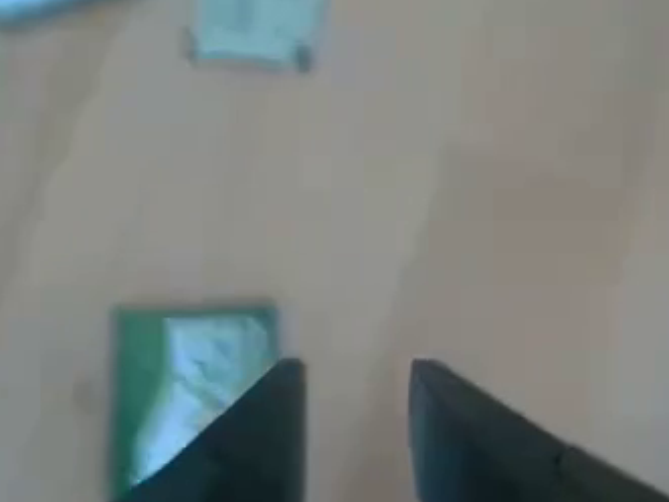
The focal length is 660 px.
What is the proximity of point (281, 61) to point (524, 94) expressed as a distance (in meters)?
0.063

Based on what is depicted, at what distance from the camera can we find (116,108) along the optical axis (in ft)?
0.565

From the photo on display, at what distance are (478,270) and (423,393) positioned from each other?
0.066 m

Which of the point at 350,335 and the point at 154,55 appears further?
the point at 154,55

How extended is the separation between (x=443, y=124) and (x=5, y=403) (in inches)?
5.04

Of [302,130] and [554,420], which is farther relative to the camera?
[302,130]

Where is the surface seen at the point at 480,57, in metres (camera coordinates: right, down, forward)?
(0.037, -0.049, 0.173)

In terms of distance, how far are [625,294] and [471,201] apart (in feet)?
0.135

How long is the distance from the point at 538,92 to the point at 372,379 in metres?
0.084

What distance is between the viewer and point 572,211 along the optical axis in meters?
0.160

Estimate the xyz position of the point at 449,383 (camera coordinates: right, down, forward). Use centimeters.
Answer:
(1.7, 1.9, 9.4)

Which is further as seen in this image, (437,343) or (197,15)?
(197,15)

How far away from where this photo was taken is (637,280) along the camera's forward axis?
0.506 feet

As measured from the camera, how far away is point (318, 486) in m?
0.143

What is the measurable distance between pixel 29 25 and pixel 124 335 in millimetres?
95

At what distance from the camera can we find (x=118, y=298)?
0.157 m

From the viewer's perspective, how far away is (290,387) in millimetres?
90

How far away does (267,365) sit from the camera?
15.0 cm

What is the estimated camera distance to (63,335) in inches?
6.09

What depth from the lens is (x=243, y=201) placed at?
163mm

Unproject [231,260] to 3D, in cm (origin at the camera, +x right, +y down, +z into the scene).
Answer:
(-2.5, 0.2, 15.9)
